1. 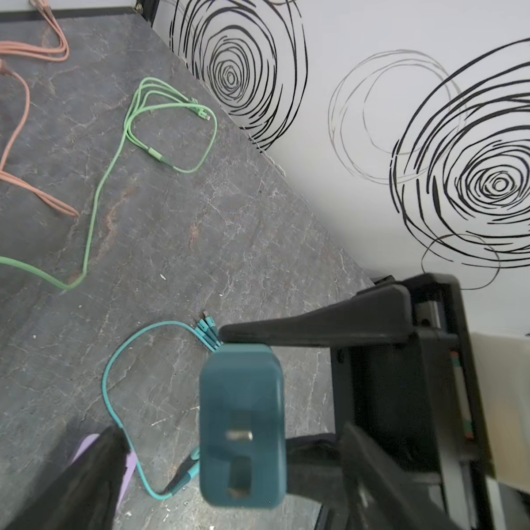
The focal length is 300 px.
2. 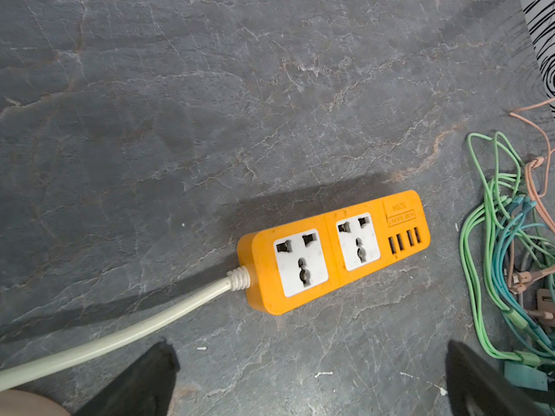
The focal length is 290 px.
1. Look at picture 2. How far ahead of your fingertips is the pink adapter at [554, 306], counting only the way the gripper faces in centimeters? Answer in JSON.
{"answer_cm": 19.0}
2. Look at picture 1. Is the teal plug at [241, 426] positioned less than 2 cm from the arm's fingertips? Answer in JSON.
{"answer": true}
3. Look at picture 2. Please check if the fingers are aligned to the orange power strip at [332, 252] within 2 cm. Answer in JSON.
{"answer": false}
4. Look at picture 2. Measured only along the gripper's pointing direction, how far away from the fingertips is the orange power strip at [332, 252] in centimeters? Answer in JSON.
{"answer_cm": 10.1}
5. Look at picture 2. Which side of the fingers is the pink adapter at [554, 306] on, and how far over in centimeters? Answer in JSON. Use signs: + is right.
{"right_cm": 29.7}
